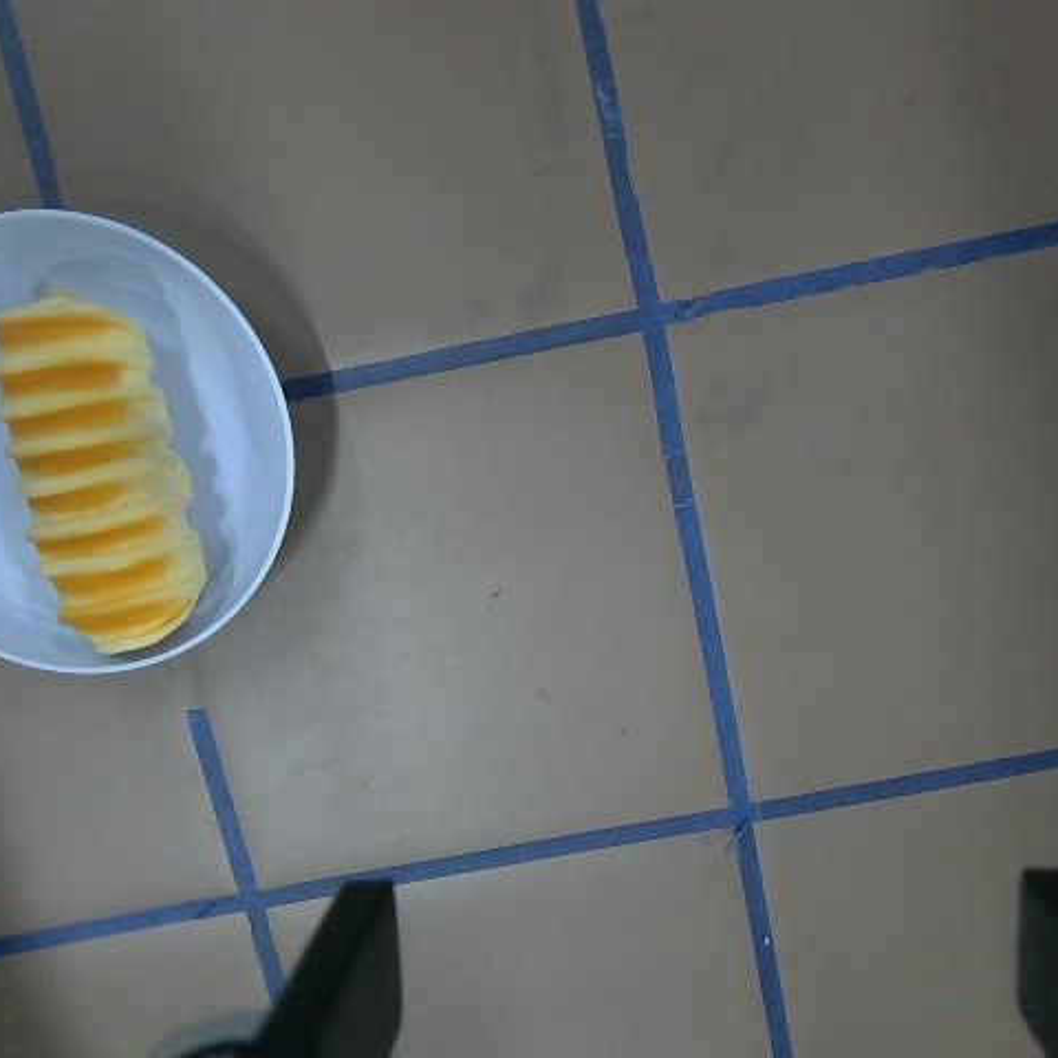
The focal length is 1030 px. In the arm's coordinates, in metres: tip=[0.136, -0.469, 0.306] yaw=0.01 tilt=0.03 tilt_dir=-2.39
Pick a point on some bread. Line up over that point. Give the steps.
Bread: at (100, 472)
Where the gripper would land: (667, 566)
Gap right in the picture: about -0.236 m
Gap up in the picture: about 0.050 m
Picture right, in the arm's axes = (cos(yaw), sin(yaw)) = (cos(0.01), sin(0.01)) = (1.000, 0.010)
Picture up, in the arm's axes = (-sin(yaw), cos(yaw)) = (-0.010, 1.000)
Move = gap right * picture right + gap up * picture up = -0.236 * (1.000, 0.010) + 0.050 * (-0.010, 1.000) = (-0.236, 0.048) m
Target = tip + move = (0.136, -0.469) + (-0.236, 0.048) = (-0.100, -0.421) m
Length of the move = sqrt((-0.236)^2 + 0.048^2) = 0.241 m
Lined up before the move (within 0.02 m)? 0.241 >= 0.02, so no
